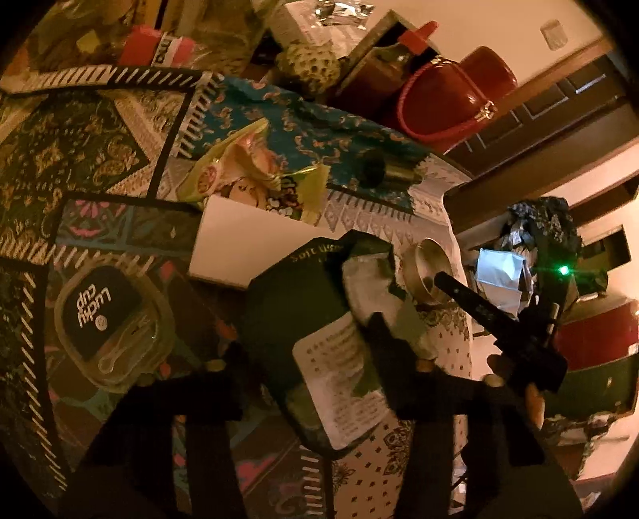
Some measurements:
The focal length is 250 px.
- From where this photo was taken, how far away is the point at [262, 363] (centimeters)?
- Roughly 9.1 cm.
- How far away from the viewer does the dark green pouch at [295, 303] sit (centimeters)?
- Roughly 9.6 cm.
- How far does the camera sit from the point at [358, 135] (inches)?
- Roughly 9.2 in.
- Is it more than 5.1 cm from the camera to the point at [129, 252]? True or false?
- True.
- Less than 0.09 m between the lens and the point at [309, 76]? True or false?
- False.
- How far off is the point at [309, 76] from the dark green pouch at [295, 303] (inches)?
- Roughly 8.7 in.
